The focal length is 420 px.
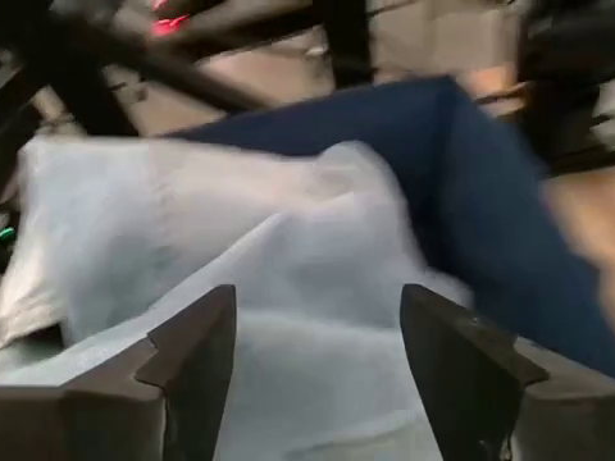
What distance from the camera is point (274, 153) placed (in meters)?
0.309

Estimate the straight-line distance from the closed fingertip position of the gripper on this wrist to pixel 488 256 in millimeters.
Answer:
180

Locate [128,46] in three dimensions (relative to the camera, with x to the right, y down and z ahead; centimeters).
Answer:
(-12.3, -12.7, 27.4)

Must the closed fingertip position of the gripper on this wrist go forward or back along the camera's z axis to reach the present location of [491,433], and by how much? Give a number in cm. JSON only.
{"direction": "back", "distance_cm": 3.8}

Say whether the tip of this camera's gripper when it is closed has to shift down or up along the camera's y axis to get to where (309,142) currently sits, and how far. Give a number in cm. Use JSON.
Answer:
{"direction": "up", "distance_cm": 8.5}

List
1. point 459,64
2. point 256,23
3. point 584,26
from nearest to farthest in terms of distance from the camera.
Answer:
point 584,26
point 256,23
point 459,64

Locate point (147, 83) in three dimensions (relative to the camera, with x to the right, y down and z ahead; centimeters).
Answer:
(-12.3, -11.4, 31.0)

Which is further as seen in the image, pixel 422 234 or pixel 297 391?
pixel 422 234

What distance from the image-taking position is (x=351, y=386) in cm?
13.3

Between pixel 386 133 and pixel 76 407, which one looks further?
pixel 386 133

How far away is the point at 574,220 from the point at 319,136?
0.759ft

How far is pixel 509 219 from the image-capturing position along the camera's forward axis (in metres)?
0.236

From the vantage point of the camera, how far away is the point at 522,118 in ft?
1.247

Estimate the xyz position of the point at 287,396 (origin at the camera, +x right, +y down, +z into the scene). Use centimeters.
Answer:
(-0.6, 5.2, 12.8)

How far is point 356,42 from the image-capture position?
2.132 feet

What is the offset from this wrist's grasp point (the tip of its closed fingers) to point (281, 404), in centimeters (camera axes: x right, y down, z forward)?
(-1.0, 3.5, 1.8)

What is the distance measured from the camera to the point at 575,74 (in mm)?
310

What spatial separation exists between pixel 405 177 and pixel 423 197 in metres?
0.024

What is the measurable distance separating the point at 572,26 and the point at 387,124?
13.2cm

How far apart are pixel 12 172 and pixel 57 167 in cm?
39.8

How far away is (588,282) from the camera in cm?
18.4

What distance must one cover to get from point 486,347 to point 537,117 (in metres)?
0.347

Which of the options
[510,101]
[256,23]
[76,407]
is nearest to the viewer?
[76,407]

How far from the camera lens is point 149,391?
5.4 centimetres

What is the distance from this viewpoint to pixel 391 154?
31.7 centimetres

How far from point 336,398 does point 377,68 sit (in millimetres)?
657

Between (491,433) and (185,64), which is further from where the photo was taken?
(185,64)
